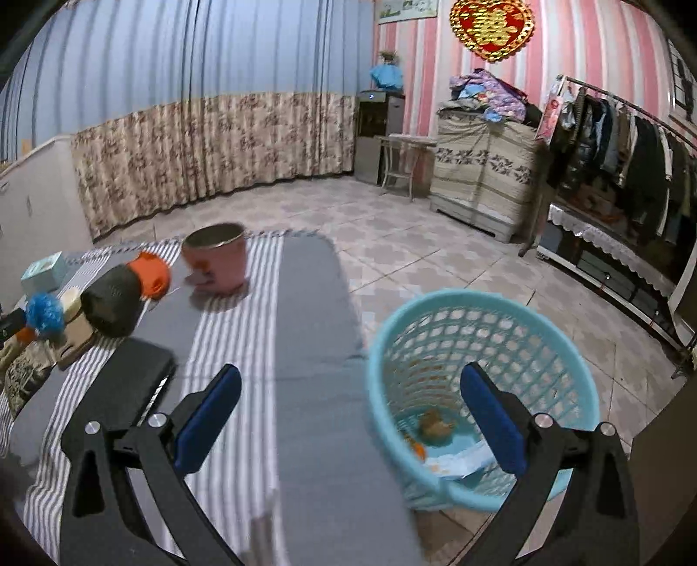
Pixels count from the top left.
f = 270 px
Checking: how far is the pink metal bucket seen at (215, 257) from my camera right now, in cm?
26.0
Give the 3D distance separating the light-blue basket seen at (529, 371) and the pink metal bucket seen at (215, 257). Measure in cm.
40.0
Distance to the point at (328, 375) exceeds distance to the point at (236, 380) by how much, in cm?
12.4
